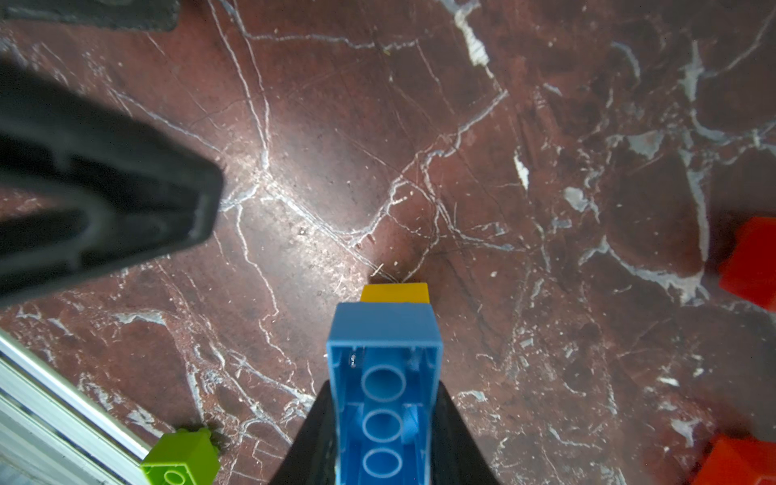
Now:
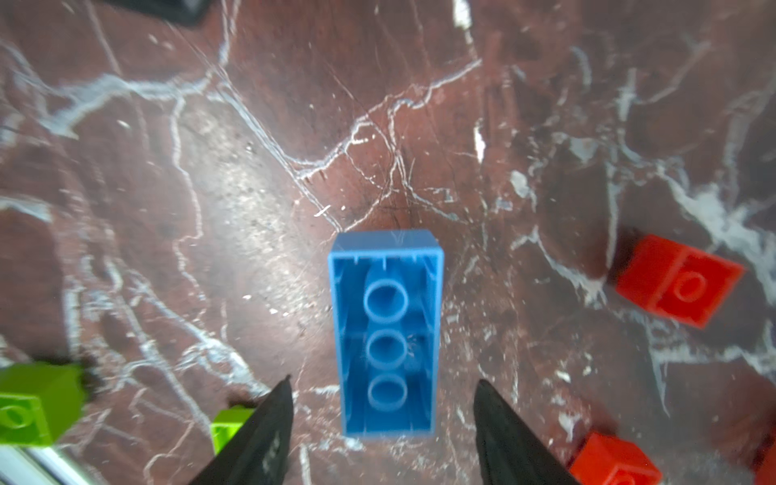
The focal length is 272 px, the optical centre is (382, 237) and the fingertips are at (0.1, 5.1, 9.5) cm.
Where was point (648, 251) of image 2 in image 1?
[756, 235]
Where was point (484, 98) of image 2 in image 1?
[518, 126]
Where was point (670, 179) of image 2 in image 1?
[771, 147]
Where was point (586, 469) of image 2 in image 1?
[717, 477]
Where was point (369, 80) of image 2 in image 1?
[397, 143]
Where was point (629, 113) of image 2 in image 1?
[699, 91]
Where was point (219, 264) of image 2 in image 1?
[297, 332]
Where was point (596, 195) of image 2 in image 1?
[673, 187]
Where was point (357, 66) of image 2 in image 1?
[382, 135]
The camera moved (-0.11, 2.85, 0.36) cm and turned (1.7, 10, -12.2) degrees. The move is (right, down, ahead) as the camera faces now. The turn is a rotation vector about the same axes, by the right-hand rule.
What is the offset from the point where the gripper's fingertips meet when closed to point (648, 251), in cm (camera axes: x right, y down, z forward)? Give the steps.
Match in image 1: (756, 235)
Lens distortion: small
Corrected for the turn = (756, 235) rotated by (-1.7, -10, 12.2) degrees = (639, 303)
Parallax in y = 303 - 251 = 52 px
Pixels from centre = 303 - 237 = 66 px
Depth = (focal length * move down - pixels from centre * move ahead) / parallax = (272 * 2.85 - 66 * 0.36) / 52 = (775.2 - 23.76) / 52 = 751.44 / 52 = 14.5 cm
Right of the camera = (x - centre x) * depth / focal length = (648 - 382) * 14.5 / 272 = 14.2 cm
Down from the camera = (y - centre y) * depth / focal length = (251 - 237) * 14.5 / 272 = 0.7 cm
Offset = (right, down, depth) - fingertips = (14.2, 0.7, 14.5) - (0.1, 5.1, 9.5) = (14.1, -4.4, 5.0) cm
Between the fingers? no
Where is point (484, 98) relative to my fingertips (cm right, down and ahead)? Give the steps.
Match in image 1: (518, 126)
Lens distortion: small
Corrected for the turn = (518, 126) rotated by (-1.7, -10, 12.2) degrees = (480, 167)
Parallax in y = 167 - 98 = 69 px
Pixels from centre = 167 - 237 = -70 px
Depth = (focal length * move down - pixels from centre * move ahead) / parallax = (272 * 2.85 - (-70) * 0.36) / 69 = (775.2 - (-25.2)) / 69 = 800.4 / 69 = 11.6 cm
Right of the camera ≈ 4.4 cm
Down from the camera ≈ -5.5 cm
Offset = (right, down, depth) - fingertips = (4.4, -5.5, 11.6) - (0.1, 5.1, 9.5) = (4.3, -10.6, 2.1) cm
Between the fingers? no
